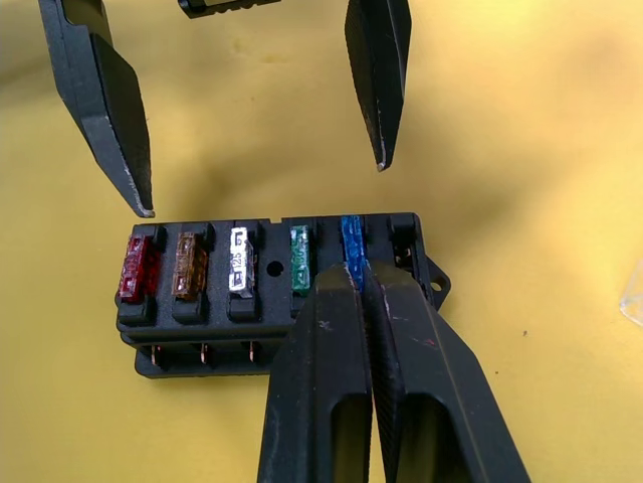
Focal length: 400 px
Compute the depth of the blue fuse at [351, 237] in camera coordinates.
About 11.6 cm.
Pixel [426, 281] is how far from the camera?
About 11.8 cm.
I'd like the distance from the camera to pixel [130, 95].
About 12.4 cm.
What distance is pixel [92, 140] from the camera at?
About 10.8 cm.
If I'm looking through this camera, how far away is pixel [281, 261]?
About 11.7 cm.
